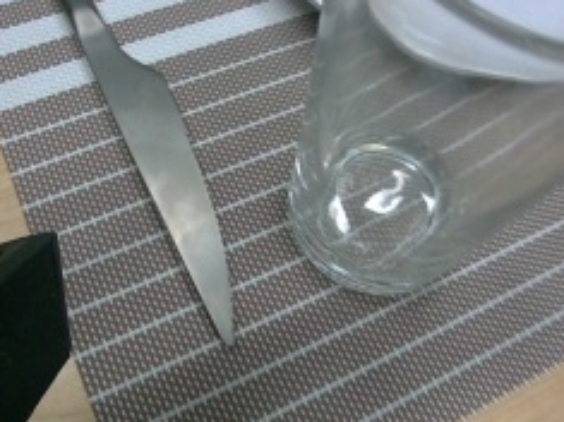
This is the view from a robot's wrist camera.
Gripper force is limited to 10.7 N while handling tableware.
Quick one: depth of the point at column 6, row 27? ~7.6 inches
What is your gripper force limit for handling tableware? 10.7 N
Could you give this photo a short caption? Table setting seen from above
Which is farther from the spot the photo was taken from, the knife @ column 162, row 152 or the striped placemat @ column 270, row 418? The knife
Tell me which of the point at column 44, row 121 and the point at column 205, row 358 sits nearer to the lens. The point at column 205, row 358
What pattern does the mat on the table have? Light stripes on a brownish woven texture
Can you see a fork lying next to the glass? No, there's no fork there.
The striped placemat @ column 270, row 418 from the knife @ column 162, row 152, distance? ~3.6 inches
